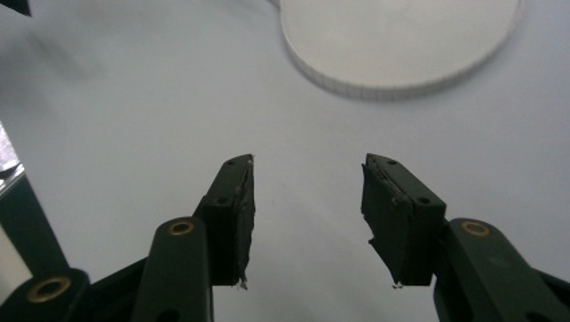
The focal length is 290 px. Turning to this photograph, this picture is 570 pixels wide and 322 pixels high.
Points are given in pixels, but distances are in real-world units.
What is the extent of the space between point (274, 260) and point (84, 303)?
5.56 inches

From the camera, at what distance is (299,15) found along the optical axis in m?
0.246

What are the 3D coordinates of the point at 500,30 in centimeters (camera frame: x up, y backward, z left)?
(9.0, -20.0, -14.9)

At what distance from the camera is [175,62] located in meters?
0.271

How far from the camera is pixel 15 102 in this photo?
307mm

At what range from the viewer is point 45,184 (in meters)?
0.256

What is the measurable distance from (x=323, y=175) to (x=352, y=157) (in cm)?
2.3

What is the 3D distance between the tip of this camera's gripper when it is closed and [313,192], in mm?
85

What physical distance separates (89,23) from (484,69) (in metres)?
0.389

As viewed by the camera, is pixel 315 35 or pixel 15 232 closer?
pixel 315 35

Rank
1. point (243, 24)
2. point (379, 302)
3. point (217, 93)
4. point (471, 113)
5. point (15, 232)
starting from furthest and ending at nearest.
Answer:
point (15, 232) → point (243, 24) → point (217, 93) → point (471, 113) → point (379, 302)

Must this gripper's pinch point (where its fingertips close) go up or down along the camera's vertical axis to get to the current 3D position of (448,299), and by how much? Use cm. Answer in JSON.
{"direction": "down", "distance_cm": 2.5}

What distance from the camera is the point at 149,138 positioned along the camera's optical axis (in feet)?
0.806

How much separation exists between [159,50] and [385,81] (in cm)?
21.4

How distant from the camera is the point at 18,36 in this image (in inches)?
13.71

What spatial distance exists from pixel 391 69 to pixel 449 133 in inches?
2.33

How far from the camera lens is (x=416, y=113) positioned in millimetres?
198

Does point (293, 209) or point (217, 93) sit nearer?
point (293, 209)

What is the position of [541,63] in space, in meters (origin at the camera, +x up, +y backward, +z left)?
(0.063, -0.190, -0.168)

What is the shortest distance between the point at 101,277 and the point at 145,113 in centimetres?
13.5

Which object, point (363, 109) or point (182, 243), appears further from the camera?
point (363, 109)

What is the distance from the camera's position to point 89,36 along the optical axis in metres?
0.317

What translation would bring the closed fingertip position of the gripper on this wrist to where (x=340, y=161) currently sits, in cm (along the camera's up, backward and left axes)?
(0.6, -8.7, -2.9)

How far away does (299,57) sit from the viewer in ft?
0.742

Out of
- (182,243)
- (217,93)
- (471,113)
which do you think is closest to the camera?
(182,243)

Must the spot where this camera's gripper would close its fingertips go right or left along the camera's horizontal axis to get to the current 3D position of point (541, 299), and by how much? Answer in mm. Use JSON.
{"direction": "right", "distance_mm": 35}

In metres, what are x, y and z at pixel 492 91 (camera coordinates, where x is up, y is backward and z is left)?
(0.045, -0.190, -0.137)
